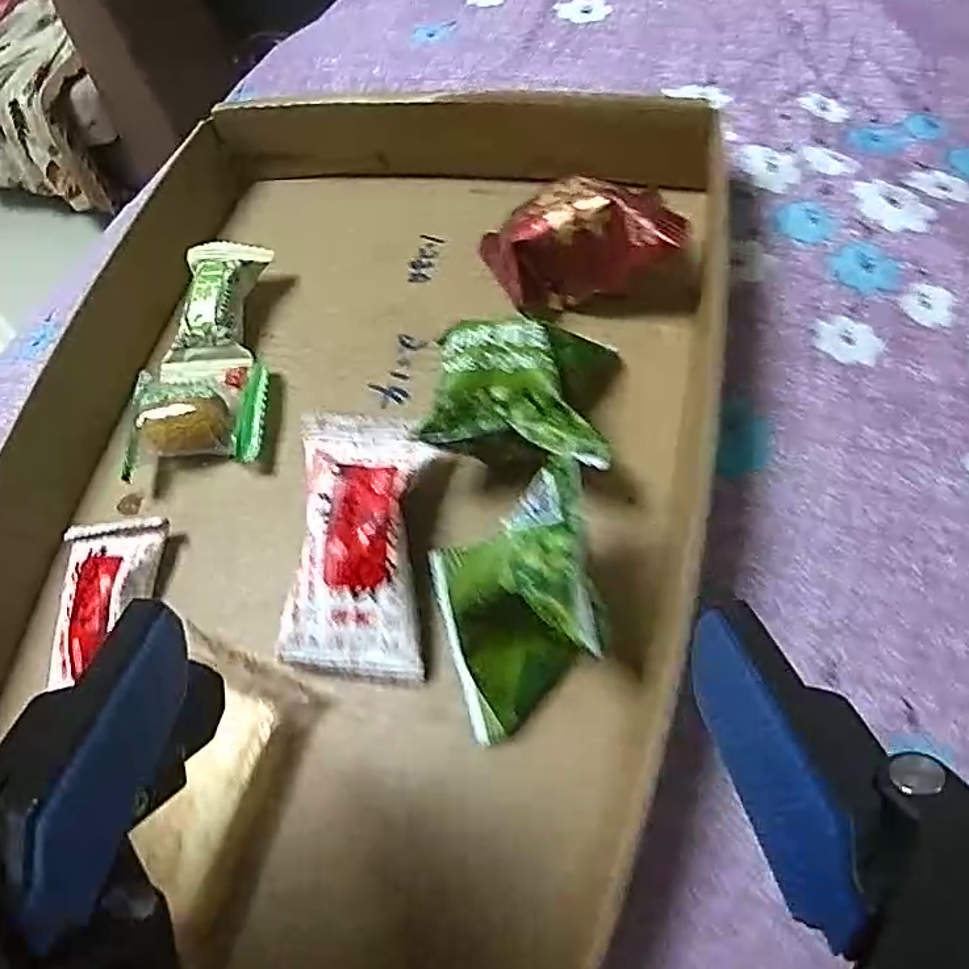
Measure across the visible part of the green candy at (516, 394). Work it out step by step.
Real size: about 3.8 cm
Opposite edges: (512, 461), (522, 316)
Size in pixels = sqrt((522 - 512)^2 + (461 - 316)^2) = 145 px
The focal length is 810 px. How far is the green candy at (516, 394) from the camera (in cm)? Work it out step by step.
Distance = focal length * real size / size in pixels = 810 * 3.8 / 145 = 21.2 cm
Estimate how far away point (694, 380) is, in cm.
21.6
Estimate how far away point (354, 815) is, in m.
0.18
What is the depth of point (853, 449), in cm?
20.3
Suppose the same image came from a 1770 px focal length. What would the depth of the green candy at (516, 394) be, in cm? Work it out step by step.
Distance = focal length * real size / size in pixels = 1770 * 3.8 / 145 = 46.4 cm
